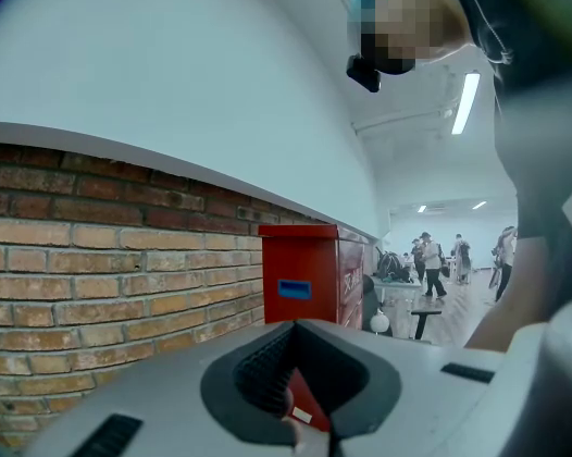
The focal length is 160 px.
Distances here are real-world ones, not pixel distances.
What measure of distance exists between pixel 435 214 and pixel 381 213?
1.98m

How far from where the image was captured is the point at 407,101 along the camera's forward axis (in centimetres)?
151.5

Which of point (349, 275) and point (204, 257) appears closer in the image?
point (349, 275)

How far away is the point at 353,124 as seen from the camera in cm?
189.3

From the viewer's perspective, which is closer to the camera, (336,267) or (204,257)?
(336,267)

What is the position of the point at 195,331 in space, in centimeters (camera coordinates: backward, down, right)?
(-41.7, 30.9, -28.1)

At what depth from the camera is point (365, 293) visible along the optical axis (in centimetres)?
124.6

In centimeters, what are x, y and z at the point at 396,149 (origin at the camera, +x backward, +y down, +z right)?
(-259.2, -151.1, 204.1)

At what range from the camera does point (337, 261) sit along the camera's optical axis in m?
0.29

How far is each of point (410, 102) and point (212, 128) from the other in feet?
8.18

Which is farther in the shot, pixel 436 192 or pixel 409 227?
pixel 409 227

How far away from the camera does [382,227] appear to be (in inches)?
129.64

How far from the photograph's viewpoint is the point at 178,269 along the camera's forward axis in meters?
0.42

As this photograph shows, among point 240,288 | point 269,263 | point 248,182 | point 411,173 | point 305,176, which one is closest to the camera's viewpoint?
point 269,263

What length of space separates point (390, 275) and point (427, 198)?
1.81 metres

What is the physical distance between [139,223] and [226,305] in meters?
0.37

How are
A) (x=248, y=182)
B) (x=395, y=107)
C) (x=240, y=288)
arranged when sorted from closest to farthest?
(x=248, y=182)
(x=240, y=288)
(x=395, y=107)

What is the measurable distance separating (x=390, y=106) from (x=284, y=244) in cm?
248.8

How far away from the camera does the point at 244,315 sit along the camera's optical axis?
0.57 m

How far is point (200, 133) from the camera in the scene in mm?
351

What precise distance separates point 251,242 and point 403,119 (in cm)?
237.0

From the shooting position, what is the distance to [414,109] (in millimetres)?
1477

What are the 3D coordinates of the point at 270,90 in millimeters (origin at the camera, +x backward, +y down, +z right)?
(-571, -562, -69)
